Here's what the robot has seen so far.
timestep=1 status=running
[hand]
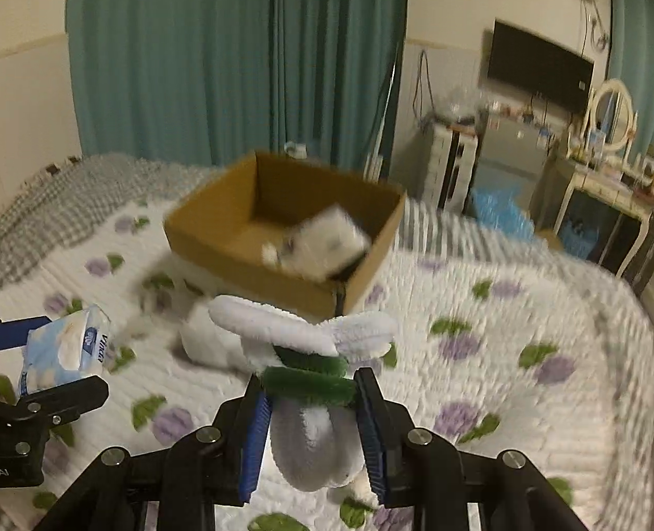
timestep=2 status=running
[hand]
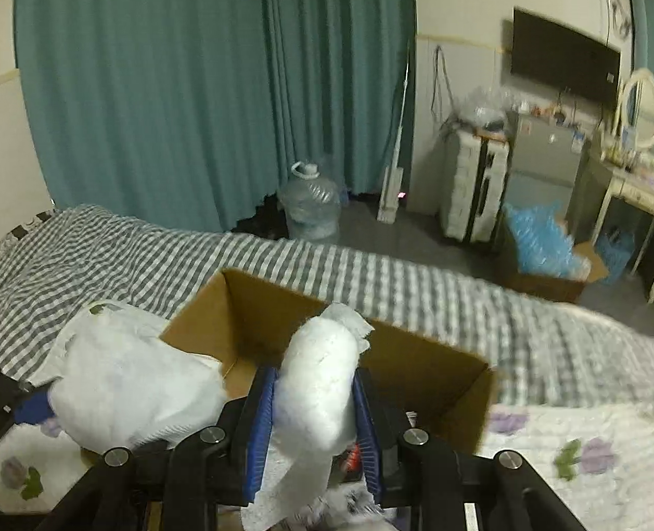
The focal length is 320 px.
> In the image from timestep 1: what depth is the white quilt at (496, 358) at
It's roughly 30.3 centimetres from the lens.
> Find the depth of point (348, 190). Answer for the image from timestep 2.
It's about 219.9 centimetres away.
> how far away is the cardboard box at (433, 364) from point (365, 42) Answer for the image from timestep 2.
Around 204.2 centimetres, point to point.
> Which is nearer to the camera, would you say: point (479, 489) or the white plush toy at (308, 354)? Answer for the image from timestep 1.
Point (479, 489) is in front.
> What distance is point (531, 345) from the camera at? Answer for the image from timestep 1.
Roughly 29.4 centimetres from the viewpoint.
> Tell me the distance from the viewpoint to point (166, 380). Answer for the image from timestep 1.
Close to 28.8 centimetres.
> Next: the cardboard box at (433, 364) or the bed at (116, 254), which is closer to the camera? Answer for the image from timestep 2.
Should be the cardboard box.
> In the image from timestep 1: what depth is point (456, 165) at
I'd say 165.5 centimetres.
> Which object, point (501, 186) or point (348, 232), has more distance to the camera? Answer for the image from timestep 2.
Point (348, 232) is further.
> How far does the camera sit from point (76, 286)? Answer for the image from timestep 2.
Its depth is about 41.5 centimetres.
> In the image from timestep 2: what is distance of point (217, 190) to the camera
Somewhere near 161.4 centimetres.
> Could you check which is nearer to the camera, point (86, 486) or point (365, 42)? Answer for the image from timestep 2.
It's point (86, 486).
